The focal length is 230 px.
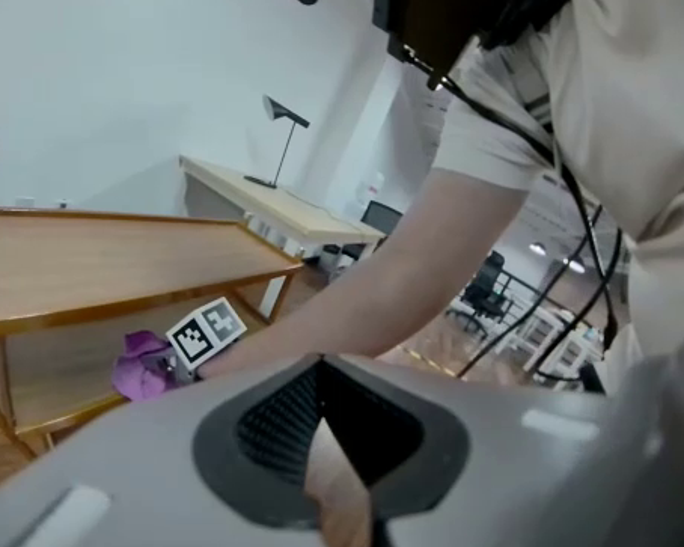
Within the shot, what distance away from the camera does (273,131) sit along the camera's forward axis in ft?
4.326

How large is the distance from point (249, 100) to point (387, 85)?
1.451 m

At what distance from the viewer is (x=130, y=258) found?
0.879 ft

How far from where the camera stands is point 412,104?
2.812m

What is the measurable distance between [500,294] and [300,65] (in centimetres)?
340.0

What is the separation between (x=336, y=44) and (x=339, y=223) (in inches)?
60.16

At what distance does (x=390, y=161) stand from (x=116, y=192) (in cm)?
343.0

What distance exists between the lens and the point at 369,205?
2260mm

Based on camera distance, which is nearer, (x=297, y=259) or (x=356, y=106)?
(x=297, y=259)

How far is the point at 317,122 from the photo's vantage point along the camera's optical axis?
5.287 feet

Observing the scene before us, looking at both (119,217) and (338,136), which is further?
(338,136)

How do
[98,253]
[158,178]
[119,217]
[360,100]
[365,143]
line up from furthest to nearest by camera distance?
[365,143], [360,100], [158,178], [119,217], [98,253]

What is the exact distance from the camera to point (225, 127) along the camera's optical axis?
1.017 meters

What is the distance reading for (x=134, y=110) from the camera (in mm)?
582

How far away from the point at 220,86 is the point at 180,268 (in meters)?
1.164

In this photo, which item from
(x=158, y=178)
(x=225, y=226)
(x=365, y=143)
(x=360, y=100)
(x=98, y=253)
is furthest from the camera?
(x=365, y=143)

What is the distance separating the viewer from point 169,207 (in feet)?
3.291

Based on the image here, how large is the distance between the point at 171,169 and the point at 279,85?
87.8 centimetres

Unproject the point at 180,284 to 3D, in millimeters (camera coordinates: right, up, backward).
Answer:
(-241, -21, -290)

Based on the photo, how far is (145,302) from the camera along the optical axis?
223 millimetres

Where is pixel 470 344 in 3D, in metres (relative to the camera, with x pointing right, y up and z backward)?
(1.381, -0.768, -2.320)

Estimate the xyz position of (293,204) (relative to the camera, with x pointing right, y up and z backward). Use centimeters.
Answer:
(-21.4, 30.9, -96.2)

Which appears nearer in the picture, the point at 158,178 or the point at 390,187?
the point at 158,178
